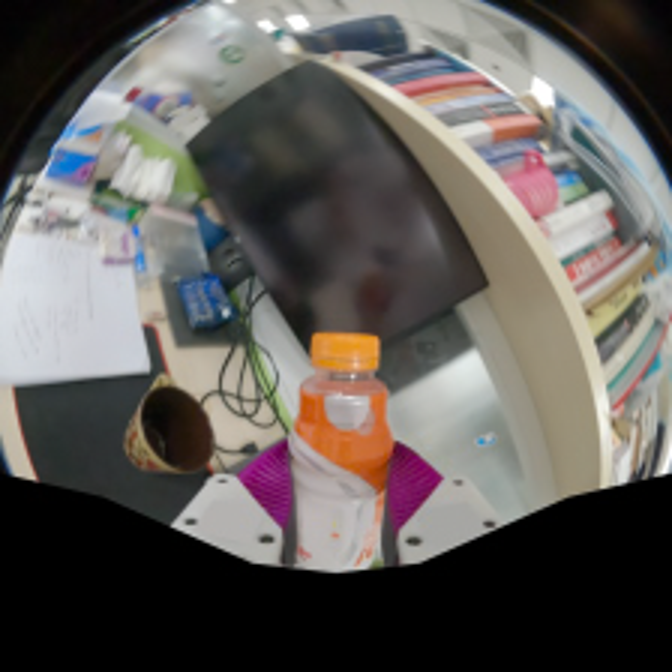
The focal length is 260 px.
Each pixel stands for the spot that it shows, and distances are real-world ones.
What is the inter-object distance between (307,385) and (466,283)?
34.7 centimetres

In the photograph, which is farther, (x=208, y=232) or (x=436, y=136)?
(x=208, y=232)

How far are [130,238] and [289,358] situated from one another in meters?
0.390

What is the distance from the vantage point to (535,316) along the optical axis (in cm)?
25.7

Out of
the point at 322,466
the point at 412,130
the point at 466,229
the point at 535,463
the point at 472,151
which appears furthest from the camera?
the point at 535,463

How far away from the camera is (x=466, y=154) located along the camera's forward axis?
0.708 ft

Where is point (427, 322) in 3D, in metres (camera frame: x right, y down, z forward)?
(0.141, -0.019, 0.396)

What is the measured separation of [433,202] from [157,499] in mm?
554

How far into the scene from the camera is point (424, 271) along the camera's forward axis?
0.376 metres

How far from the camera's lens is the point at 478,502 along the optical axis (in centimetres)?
6.9

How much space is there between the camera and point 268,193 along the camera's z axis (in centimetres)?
38.1

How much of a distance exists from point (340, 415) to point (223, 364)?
417 millimetres

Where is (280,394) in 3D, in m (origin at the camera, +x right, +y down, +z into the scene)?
(-0.118, 0.124, 0.525)

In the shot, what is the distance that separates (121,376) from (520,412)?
0.645 m

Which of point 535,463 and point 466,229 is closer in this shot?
point 466,229

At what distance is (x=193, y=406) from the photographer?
238 mm

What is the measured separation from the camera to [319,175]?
0.360m

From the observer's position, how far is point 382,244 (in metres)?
0.377

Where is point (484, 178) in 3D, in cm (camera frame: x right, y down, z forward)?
(15.8, -16.8, 21.0)

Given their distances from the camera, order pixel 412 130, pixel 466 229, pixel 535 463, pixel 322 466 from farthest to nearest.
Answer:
pixel 535 463 > pixel 466 229 > pixel 412 130 > pixel 322 466

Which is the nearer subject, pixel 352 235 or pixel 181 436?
pixel 181 436

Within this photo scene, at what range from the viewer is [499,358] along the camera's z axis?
0.407 m

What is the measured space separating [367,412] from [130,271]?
16.91 inches
